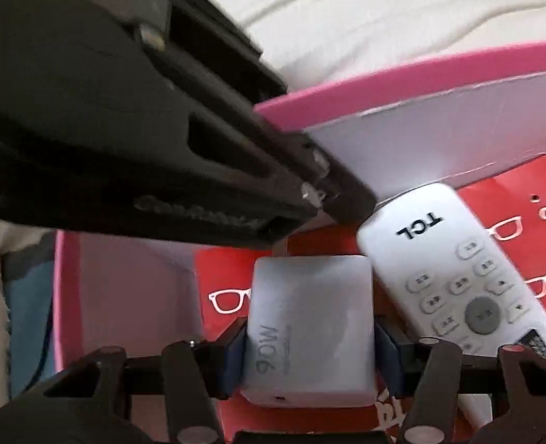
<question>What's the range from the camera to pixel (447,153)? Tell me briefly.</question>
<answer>About 6.8 in.</answer>
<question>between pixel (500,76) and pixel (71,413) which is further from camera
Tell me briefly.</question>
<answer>Probably pixel (500,76).</answer>
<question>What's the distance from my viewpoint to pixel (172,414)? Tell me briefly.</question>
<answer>Somewhere near 2.5 in.</answer>
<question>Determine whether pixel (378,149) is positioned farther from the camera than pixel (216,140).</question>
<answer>Yes</answer>
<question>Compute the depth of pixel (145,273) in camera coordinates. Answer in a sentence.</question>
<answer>Pixel (145,273) sits about 6.5 in away.</answer>
